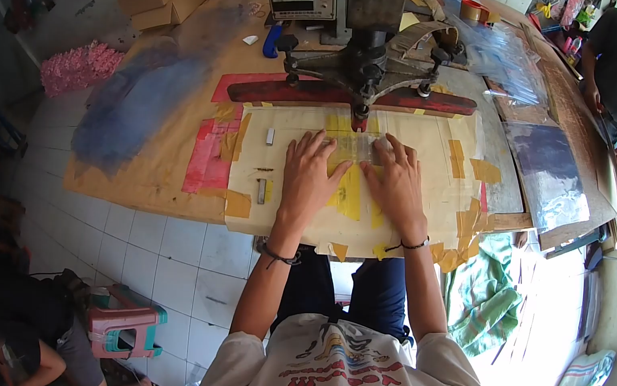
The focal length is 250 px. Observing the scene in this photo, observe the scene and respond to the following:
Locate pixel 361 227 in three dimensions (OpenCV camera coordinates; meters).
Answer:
(0.088, 0.057, 0.399)

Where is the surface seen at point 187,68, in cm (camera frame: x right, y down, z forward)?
(-32.2, -32.2, 53.3)

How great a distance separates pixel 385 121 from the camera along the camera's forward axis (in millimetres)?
457

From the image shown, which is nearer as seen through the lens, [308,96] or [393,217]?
[393,217]

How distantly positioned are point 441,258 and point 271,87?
439mm

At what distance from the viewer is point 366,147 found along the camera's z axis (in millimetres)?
440

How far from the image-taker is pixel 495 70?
480 mm

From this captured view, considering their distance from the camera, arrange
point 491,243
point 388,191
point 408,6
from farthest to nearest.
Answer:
point 491,243
point 408,6
point 388,191

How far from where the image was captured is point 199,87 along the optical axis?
1.669 ft

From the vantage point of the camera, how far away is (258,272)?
0.379m

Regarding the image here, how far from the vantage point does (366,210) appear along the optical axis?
40.1 centimetres

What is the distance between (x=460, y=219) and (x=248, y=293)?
1.282 ft

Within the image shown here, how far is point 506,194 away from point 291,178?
437 millimetres

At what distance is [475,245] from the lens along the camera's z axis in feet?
1.263

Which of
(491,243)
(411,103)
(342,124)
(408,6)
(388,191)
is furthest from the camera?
(491,243)

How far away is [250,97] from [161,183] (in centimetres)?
24.7

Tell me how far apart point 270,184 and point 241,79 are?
0.924ft

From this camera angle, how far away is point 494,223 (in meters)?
0.377

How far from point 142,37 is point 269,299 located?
983 millimetres

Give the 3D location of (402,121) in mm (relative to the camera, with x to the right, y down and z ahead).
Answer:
(187, -140, 453)

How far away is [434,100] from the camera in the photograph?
393 millimetres

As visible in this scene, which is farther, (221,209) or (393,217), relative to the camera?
(221,209)

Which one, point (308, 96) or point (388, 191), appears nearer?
point (388, 191)
